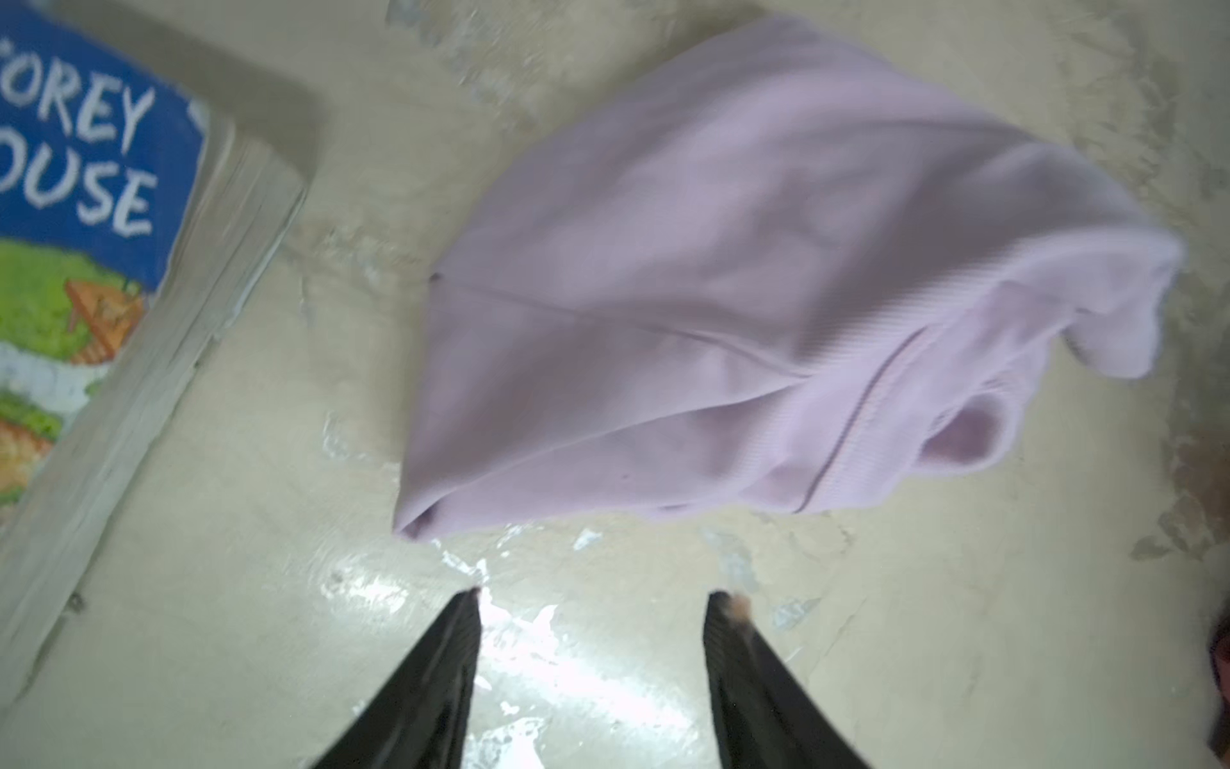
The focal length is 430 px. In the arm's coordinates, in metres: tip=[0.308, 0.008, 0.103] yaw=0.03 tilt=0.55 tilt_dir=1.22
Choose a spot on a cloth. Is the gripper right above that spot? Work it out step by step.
Cloth: pixel (758, 292)
Where the gripper would land: (541, 511)
Gap right in the picture ≈ 0.056 m
Gap up in the picture ≈ 0.074 m
Picture right, in the arm's axes = (cos(yaw), sin(yaw)) = (cos(0.03), sin(0.03)) = (1.000, 0.030)
Picture up, in the arm's axes = (-sin(yaw), cos(yaw)) = (-0.030, 1.000)
Move = gap right * picture right + gap up * picture up = 0.056 * (1.000, 0.030) + 0.074 * (-0.030, 1.000) = (0.054, 0.076) m
Goal = tip + move = (0.308, 0.008) + (0.054, 0.076) = (0.362, 0.084) m
Distance to move = sqrt(0.054^2 + 0.076^2) = 0.093 m
Lined up (within 0.02 m)? 0.093 >= 0.02, so no
